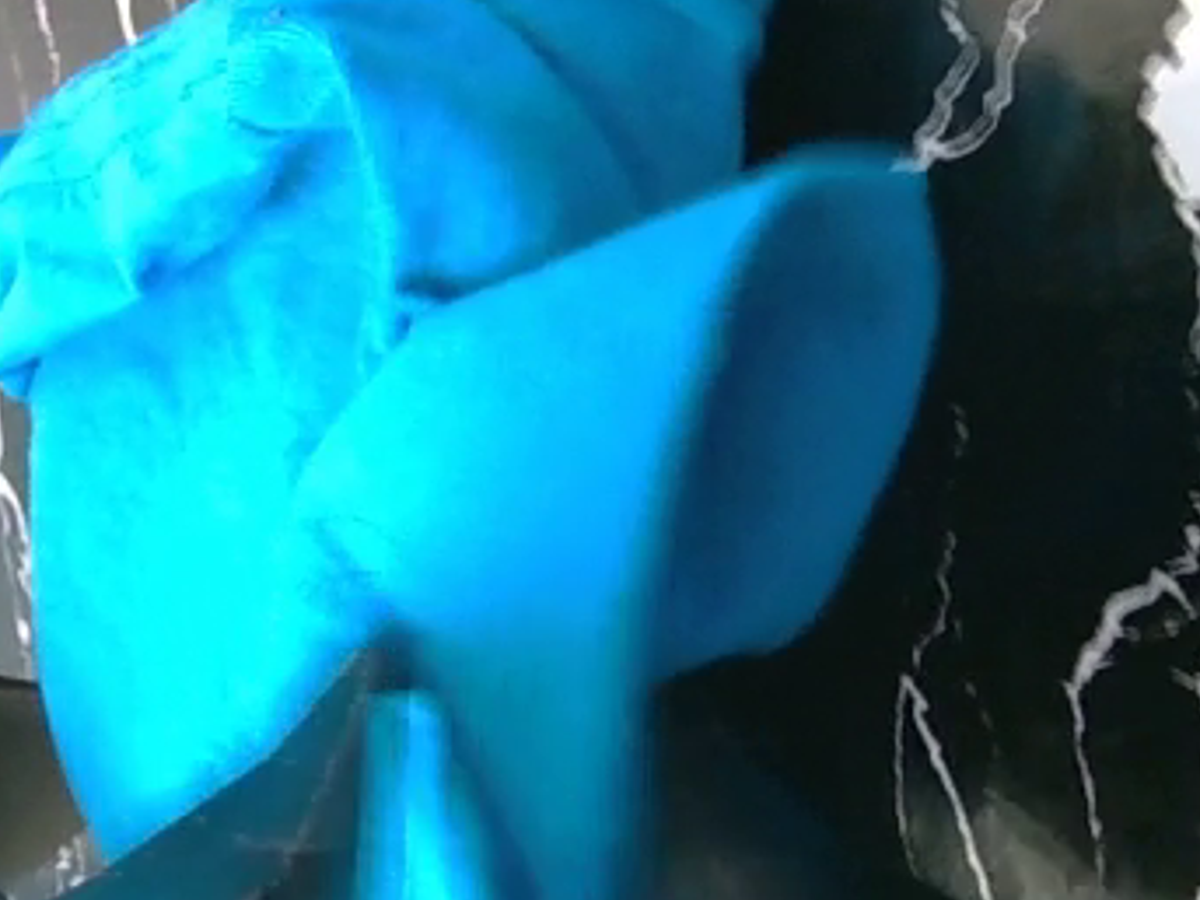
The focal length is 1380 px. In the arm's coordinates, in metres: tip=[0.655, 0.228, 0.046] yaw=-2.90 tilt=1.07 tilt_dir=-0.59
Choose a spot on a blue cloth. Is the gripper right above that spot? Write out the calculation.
Blue cloth: pixel (404, 323)
Spot straight below the gripper: (675, 632)
Gap right in the image: about 0.009 m (measured in the arm's xy plane; from this camera angle, the point appears left of the landing spot)
Gap up in the image: about 0.039 m
Image right, in the arm's axes = (cos(yaw), sin(yaw)) = (cos(-2.90), sin(-2.90)) = (-0.971, -0.239)
Image up, in the arm's axes = (-sin(yaw), cos(yaw)) = (0.239, -0.971)
Move = gap right * image right + gap up * image up = 0.009 * (-0.971, -0.239) + 0.039 * (0.239, -0.971) = (0.001, -0.040) m
New position = tip + move = (0.655, 0.228) + (0.001, -0.040) = (0.656, 0.188) m
Length of the move = sqrt(0.001^2 + (-0.040)^2) = 0.040 m
Lined up (within 0.02 m)? 0.040 >= 0.02, so no
